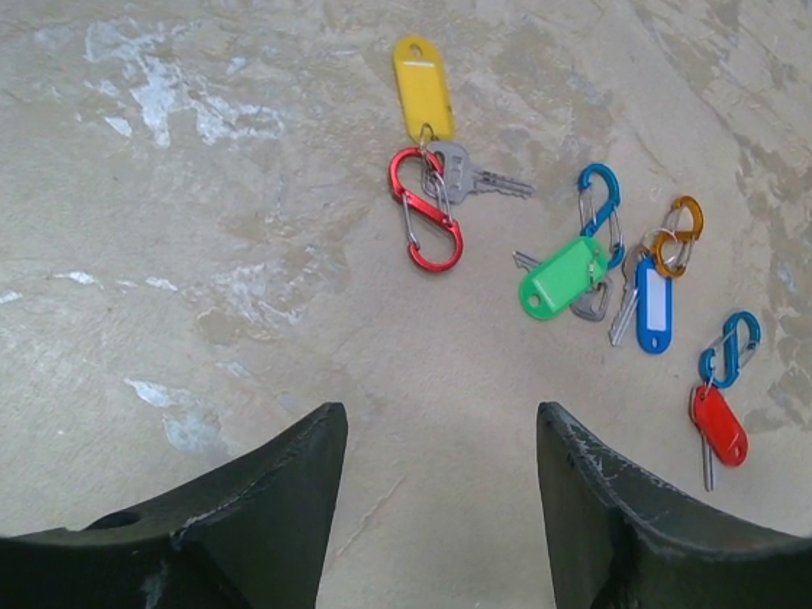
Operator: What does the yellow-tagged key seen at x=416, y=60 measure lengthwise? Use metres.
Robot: 0.047 m
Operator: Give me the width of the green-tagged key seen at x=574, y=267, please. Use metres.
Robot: 0.022 m
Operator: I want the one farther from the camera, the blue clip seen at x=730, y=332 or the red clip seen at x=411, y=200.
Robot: the blue clip
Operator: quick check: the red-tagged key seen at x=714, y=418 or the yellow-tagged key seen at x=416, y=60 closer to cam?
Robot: the yellow-tagged key
